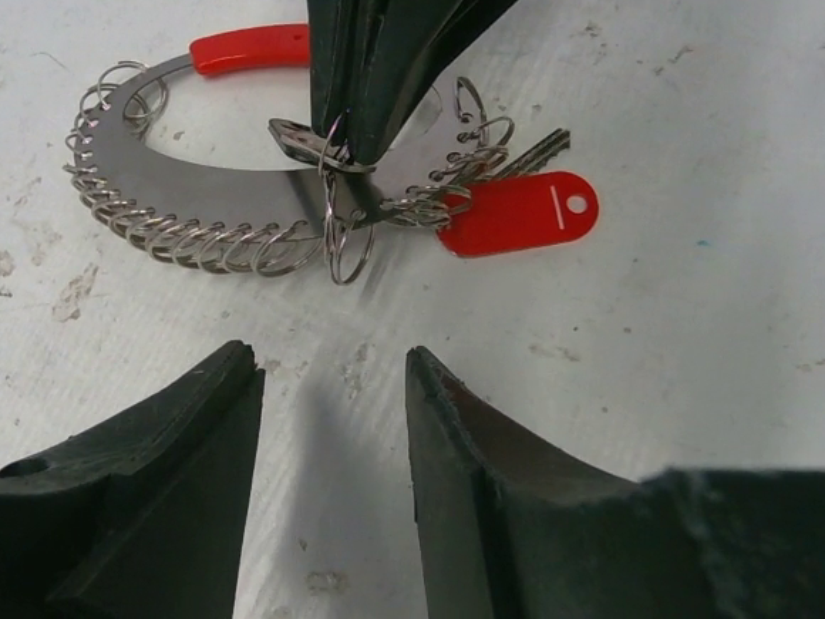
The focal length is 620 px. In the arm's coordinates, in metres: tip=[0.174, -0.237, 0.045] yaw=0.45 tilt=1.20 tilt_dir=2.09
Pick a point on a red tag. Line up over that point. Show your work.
Red tag: at (531, 212)
Spot straight below the gripper: (352, 379)
Offset right in the picture ≈ 0.055 m
Offset up in the picture ≈ 0.049 m
Picture right, in the arm's axes = (cos(yaw), sin(yaw)) = (cos(0.45), sin(0.45)) = (0.900, 0.435)
Picture up, in the arm's axes = (-sin(yaw), cos(yaw)) = (-0.435, 0.900)
Move = offset right * picture right + offset up * picture up = 0.055 * (0.900, 0.435) + 0.049 * (-0.435, 0.900) = (0.028, 0.068) m
Target = tip + move = (0.174, -0.237) + (0.028, 0.068) = (0.202, -0.169) m
Distance to move = sqrt(0.028^2 + 0.068^2) = 0.074 m
Already lined up (within 0.02 m)? 0.074 >= 0.02, so no
